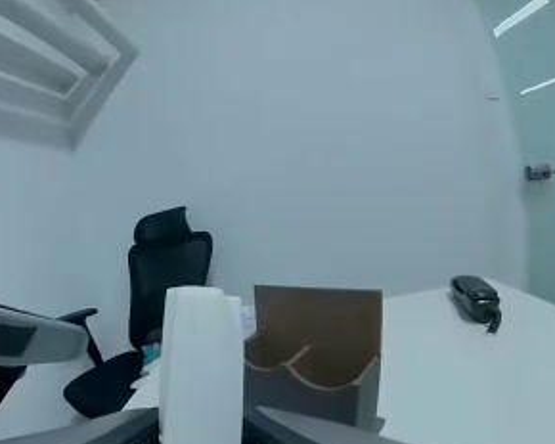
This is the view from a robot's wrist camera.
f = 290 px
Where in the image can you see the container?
(316, 341)
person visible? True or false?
False.
